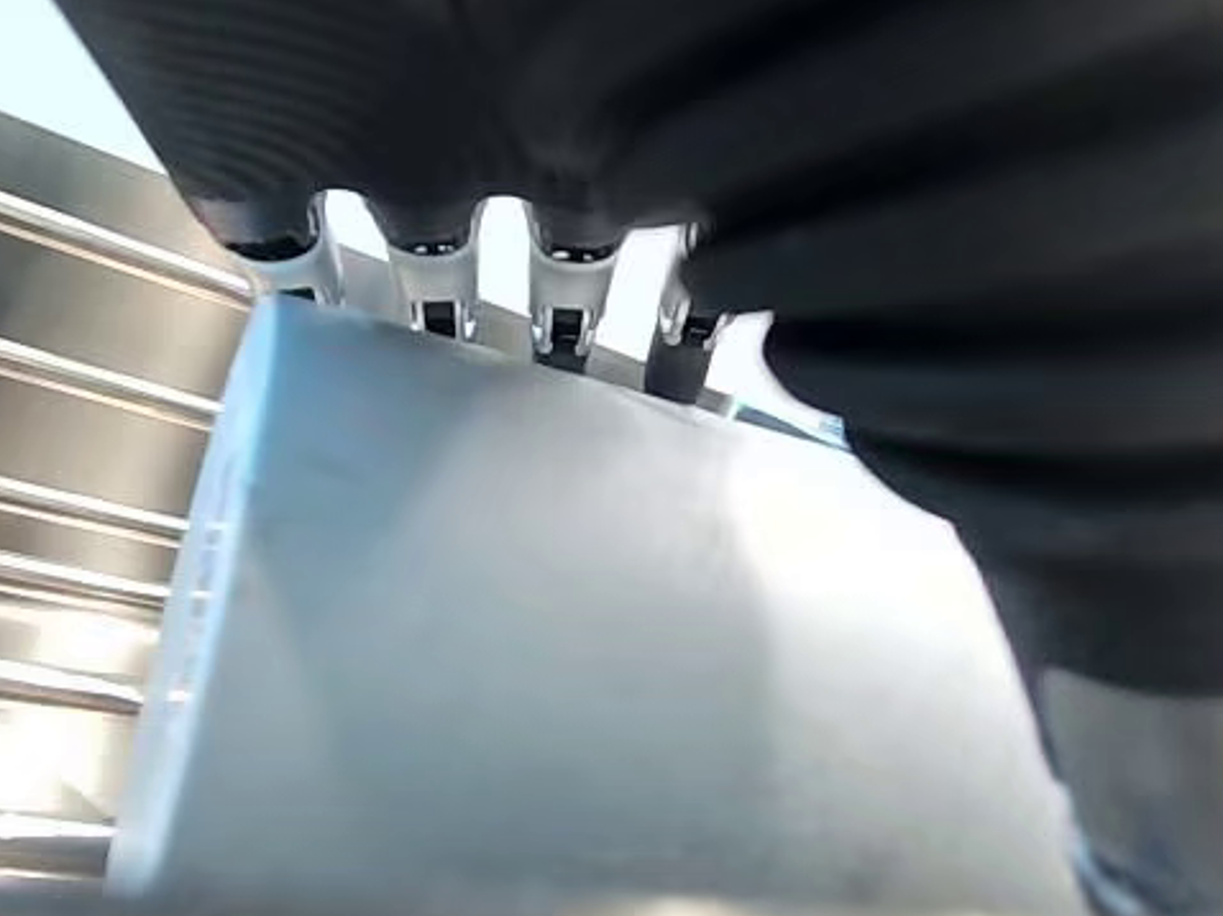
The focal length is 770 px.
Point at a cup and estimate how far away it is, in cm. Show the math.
Pixel: (579, 643)
Edges: (593, 882), (608, 386)
Span in pixels = √((608 − 593)² + (882 − 386)²) = 496 px
Actual span ≈ 5.9 cm
Distance from the camera = focal length × actual span ÷ span in pixels = 770 × 5.9 ÷ 496 = 9.2 cm
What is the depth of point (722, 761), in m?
0.084
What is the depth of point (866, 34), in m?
0.055
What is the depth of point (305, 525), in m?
0.084
